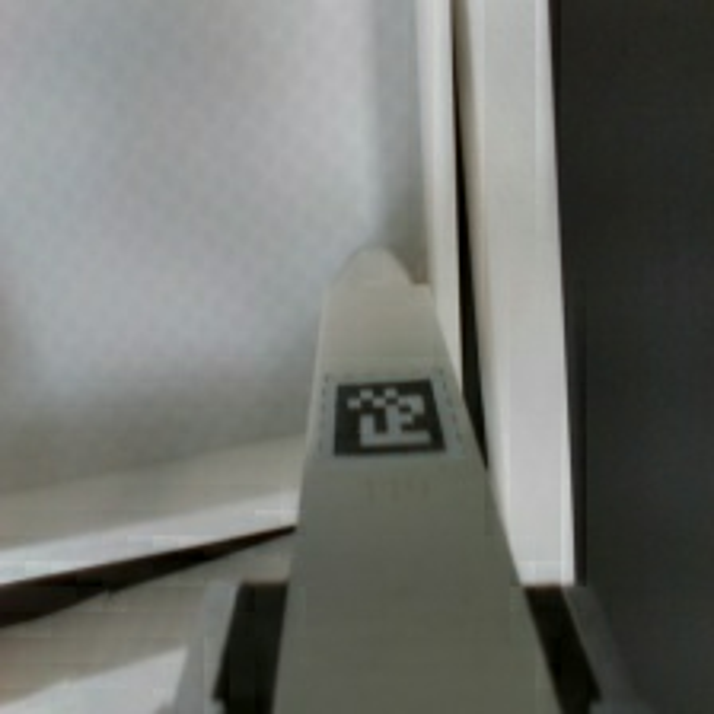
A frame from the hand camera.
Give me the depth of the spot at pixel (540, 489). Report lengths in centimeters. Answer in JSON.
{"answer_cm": 15.7}
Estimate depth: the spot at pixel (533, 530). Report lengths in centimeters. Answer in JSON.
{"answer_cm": 15.9}
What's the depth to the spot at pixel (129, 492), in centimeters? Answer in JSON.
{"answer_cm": 16.6}
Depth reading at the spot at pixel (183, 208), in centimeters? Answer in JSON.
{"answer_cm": 16.9}
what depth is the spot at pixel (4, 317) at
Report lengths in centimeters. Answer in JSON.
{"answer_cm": 17.6}
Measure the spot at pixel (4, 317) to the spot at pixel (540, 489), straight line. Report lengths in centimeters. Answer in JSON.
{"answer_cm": 18.4}
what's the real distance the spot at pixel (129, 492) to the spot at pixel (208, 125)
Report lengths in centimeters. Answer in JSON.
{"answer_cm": 7.3}
